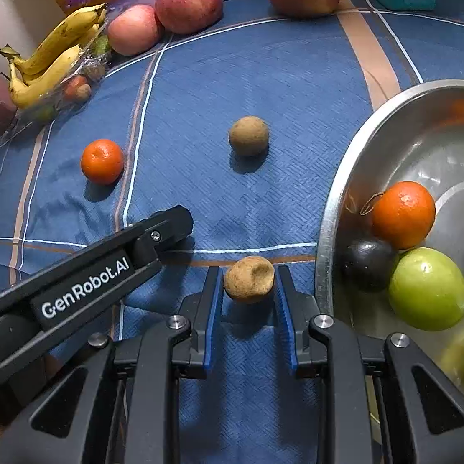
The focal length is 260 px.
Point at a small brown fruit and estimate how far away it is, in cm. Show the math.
Pixel: (250, 278)
Edges: (249, 256), (249, 302)
Size in pixels = 302 − 256 = 46 px
True size ≈ 2.3 cm
Depth = focal length × true size / size in pixels = 260 × 2.3 / 46 = 13.0 cm
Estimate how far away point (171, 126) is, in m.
0.199
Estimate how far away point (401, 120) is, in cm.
12.1
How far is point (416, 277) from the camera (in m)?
0.093
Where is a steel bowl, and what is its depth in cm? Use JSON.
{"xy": [335, 207], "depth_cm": 11.5}
